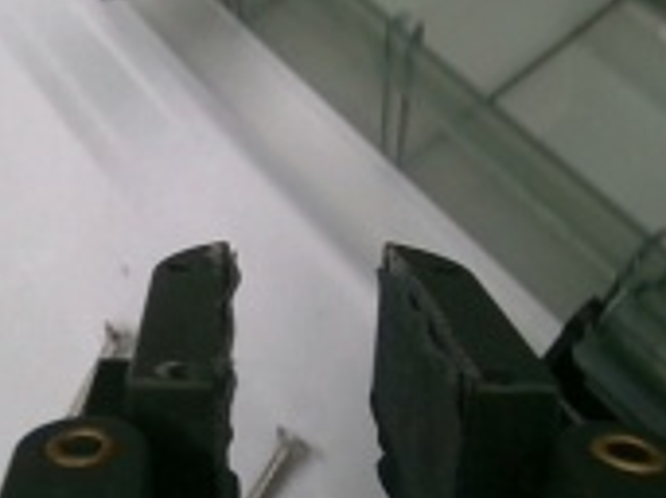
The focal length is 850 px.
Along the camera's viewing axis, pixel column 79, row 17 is 18.4 centimeters out.
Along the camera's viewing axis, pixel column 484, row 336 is 7.5 centimeters out.
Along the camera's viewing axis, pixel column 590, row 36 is 17.7 centimeters out.
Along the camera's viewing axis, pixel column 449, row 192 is 15.2 centimeters out.
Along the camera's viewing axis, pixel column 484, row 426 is 6.8 centimeters out.
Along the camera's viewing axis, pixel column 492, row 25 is 14.8 centimeters out.
